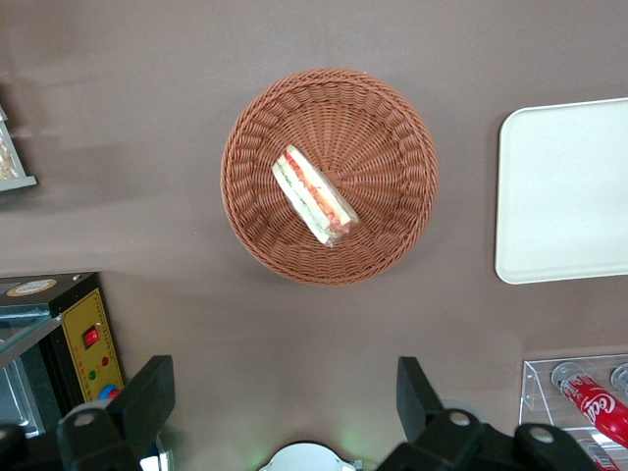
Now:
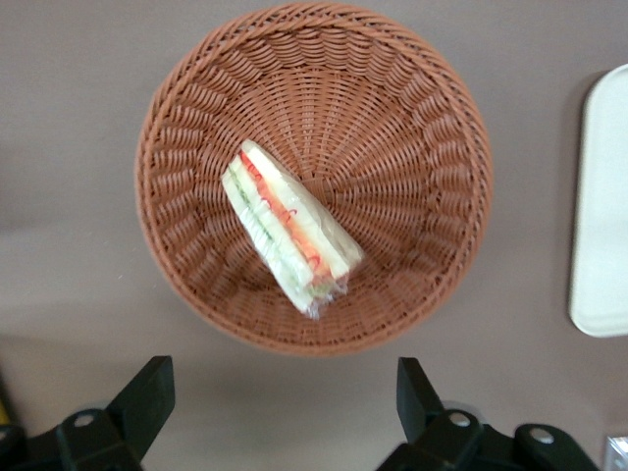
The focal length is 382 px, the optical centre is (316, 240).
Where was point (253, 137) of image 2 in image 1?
[293, 143]
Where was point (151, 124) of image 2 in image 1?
[235, 133]
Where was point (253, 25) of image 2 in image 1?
[300, 79]
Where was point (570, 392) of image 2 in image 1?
[498, 326]
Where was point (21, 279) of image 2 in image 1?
[129, 232]
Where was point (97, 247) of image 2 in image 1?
[183, 212]
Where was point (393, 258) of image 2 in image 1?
[378, 225]
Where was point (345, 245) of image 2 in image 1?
[348, 210]
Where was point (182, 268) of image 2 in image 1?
[244, 224]
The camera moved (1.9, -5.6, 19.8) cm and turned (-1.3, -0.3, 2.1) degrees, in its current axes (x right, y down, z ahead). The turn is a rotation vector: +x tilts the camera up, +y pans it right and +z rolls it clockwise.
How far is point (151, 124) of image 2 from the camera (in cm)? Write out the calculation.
In image 1: (235, 133)
Lens distortion: small
Without the rotation = (235, 133) rotated by (1.3, 0.3, -2.1) degrees = (233, 127)
Shift in x = 233 − 151 = 82 px
Pixels from centre = 233 − 316 = -83 px
Depth = (focal length × move right − pixels from centre × move ahead) / shift = (382 × 1.9 − (-83) × 19.8) / 82 = (725.8 − (-1643.4)) / 82 = 2369.2 / 82 = 28.9 cm
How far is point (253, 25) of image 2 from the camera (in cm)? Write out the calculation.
In image 1: (300, 79)
Lens distortion: small
Without the rotation = (300, 79) rotated by (1.3, 0.3, -2.1) degrees = (296, 69)
Shift in y = 69 − 25 = 44 px
Pixels from centre = 69 − 240 = -171 px
Depth = (focal length × move down − pixels from centre × move ahead) / shift = (382 × (-5.6) − (-171) × 19.8) / 44 = (-2139.2 − (-3385.8)) / 44 = 1246.6 / 44 = 28.3 cm
